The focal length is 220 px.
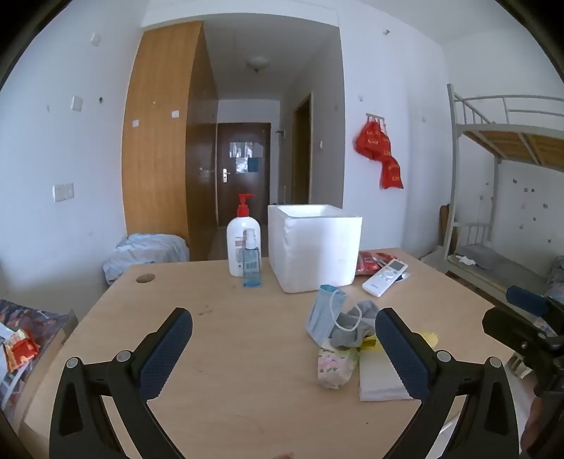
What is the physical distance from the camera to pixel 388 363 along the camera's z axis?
0.248 m

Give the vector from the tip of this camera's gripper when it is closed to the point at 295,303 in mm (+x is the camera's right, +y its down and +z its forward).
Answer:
(24, 79, 290)

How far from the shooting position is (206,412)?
0.182 meters

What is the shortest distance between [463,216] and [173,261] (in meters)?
2.840

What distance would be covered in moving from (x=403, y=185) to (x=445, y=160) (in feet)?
2.610

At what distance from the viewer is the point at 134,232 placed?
1521 mm

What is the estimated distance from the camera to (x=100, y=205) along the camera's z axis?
1.073m

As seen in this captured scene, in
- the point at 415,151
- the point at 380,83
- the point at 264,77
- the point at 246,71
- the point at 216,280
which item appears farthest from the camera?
the point at 264,77

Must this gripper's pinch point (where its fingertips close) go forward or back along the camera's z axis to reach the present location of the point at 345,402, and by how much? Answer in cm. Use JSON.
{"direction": "forward", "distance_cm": 7.2}

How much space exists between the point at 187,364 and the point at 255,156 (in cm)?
405.8

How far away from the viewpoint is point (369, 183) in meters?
1.713

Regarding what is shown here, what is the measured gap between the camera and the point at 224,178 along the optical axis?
12.590 feet

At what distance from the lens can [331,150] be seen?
1.833m

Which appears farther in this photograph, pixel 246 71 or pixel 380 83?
pixel 246 71

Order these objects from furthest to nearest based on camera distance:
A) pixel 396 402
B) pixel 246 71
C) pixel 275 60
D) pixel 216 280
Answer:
pixel 246 71, pixel 275 60, pixel 216 280, pixel 396 402

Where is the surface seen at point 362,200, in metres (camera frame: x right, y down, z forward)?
(0.680, -0.392, 1.750)

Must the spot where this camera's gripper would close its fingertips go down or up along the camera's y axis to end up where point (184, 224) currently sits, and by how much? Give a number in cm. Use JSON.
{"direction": "up", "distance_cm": 20.8}

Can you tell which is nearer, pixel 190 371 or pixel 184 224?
pixel 190 371

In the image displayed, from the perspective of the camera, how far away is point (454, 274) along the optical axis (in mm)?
1439

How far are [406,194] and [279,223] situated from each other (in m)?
1.882

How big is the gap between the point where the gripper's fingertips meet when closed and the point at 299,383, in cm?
17.6

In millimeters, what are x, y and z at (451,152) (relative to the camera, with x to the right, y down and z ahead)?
(1976, -1090, 1799)

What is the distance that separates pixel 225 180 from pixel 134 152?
2.585 meters

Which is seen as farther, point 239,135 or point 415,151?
point 239,135

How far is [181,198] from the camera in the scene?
1.541m

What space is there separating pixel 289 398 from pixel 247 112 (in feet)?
14.217

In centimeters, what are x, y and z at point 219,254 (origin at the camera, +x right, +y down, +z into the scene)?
(-80.9, 11.4, 268.4)
